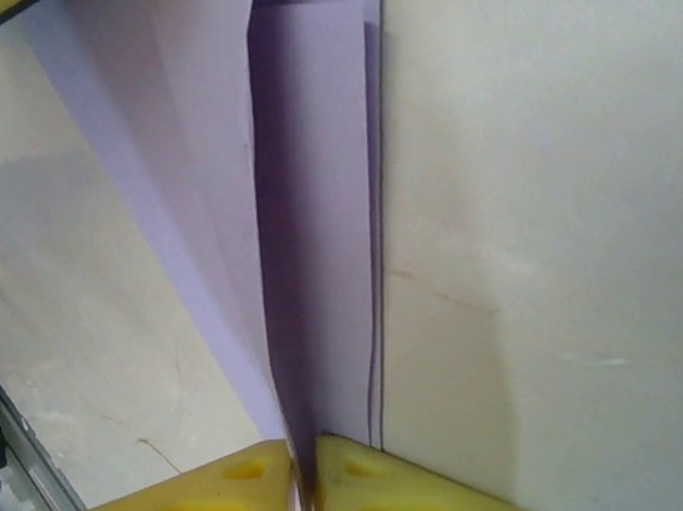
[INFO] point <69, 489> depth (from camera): 21.4 cm
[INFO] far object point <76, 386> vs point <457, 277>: point <76, 386>
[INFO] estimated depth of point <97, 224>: 13.3 cm
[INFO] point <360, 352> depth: 8.0 cm
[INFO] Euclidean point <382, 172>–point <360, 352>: 2.5 cm
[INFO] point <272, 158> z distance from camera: 8.0 cm
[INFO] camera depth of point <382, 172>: 7.1 cm
